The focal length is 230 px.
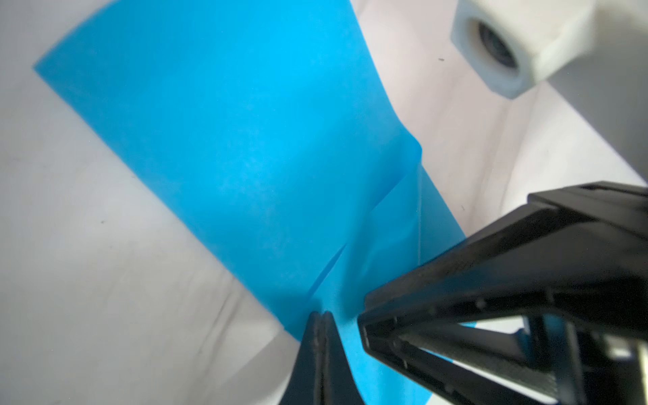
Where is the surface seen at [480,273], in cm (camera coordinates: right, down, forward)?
(4.9, 2.2, 7.0)

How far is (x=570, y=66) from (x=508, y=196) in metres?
0.099

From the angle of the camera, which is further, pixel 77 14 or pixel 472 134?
pixel 472 134

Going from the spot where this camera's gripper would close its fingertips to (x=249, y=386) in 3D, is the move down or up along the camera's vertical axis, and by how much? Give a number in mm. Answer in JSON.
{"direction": "down", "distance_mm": 18}

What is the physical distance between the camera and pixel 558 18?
51 millimetres

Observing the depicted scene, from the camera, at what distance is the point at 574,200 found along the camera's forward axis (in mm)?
77

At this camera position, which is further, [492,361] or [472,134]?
[472,134]

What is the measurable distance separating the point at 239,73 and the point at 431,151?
0.318 ft

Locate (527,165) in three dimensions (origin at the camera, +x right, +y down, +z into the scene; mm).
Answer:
(135, -19, 148)

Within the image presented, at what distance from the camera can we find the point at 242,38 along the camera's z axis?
0.083 metres

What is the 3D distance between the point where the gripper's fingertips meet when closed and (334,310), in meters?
0.010

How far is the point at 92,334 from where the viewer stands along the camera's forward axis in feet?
0.234

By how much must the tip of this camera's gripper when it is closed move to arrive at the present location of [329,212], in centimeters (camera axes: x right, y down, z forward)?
(0.5, -4.5, 0.5)

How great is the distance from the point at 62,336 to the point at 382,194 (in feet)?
0.400

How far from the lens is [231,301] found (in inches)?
3.38

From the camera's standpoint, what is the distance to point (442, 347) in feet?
0.301

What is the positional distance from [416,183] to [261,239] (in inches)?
3.14

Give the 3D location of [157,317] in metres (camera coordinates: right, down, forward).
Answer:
(-0.056, 0.038, 0.077)

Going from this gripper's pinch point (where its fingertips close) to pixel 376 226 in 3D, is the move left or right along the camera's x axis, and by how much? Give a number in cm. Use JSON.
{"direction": "right", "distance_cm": 2.7}

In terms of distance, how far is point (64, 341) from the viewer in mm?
69

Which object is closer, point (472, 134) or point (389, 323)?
point (389, 323)

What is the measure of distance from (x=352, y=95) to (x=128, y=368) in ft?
0.412

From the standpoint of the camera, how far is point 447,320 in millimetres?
72

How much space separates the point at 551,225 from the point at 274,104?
0.341 feet

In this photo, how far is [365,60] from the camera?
0.338 ft
